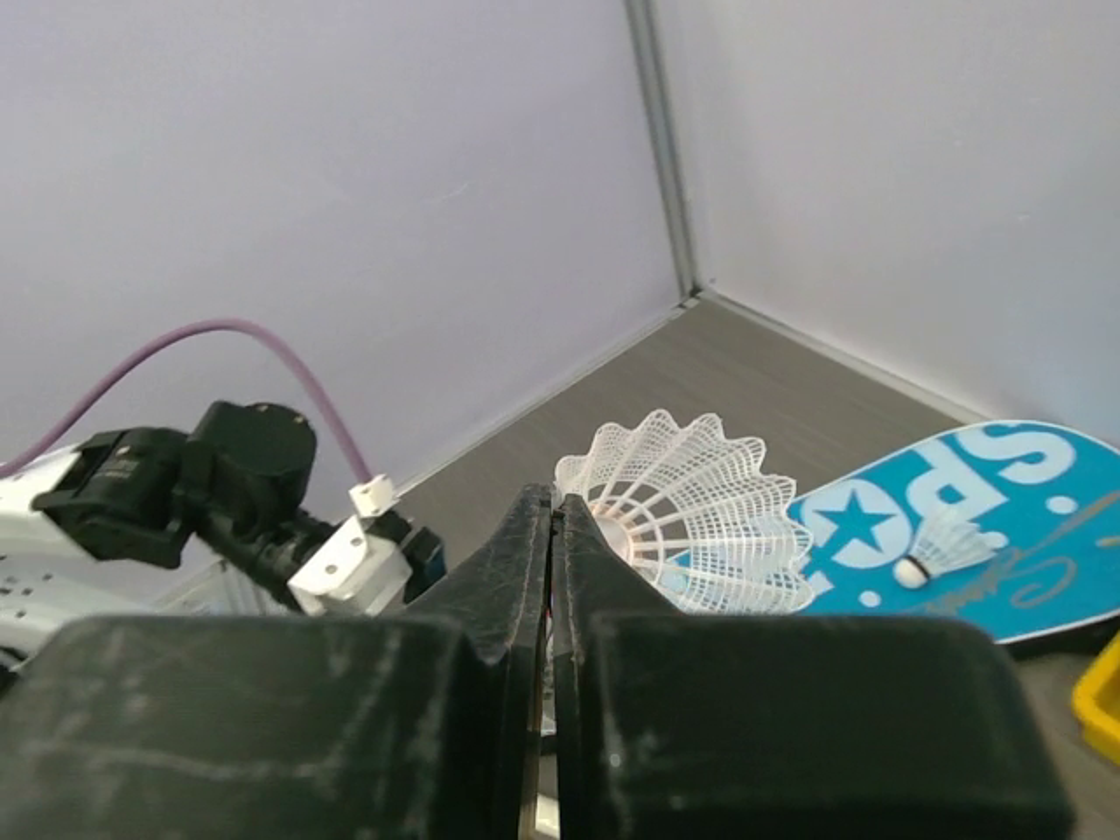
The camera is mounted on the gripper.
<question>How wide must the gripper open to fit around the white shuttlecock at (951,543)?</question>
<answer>5.0 centimeters.</answer>
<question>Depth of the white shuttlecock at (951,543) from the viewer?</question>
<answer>59.5 centimeters.</answer>
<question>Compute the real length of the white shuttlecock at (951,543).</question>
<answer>7.0 centimeters.</answer>
